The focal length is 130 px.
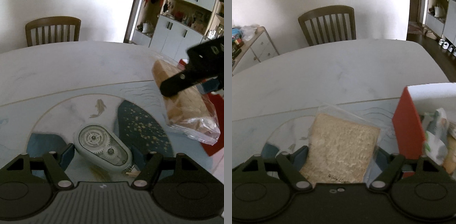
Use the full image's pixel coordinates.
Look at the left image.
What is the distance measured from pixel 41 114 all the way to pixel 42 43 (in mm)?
979

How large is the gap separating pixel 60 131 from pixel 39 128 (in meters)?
0.036

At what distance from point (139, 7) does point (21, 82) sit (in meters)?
3.005

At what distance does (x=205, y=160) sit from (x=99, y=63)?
0.362 metres

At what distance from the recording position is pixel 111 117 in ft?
0.735

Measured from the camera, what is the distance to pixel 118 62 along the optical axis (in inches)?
14.82

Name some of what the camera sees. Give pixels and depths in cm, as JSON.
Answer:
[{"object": "geared gadget", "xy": [104, 146], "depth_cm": 13.3}]

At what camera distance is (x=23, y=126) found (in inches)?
6.95

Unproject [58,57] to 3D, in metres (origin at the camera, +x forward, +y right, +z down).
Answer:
(0.332, -0.155, -0.159)

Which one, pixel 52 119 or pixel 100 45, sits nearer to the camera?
pixel 52 119

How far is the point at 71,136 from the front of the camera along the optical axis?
185 mm

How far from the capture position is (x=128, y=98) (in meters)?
0.273

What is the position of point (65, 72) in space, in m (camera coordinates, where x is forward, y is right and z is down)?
(0.291, -0.113, -0.098)

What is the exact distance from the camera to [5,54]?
0.313 metres

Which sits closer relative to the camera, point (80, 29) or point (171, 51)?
point (80, 29)

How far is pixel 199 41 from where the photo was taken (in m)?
1.386

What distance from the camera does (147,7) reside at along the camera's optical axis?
2087mm
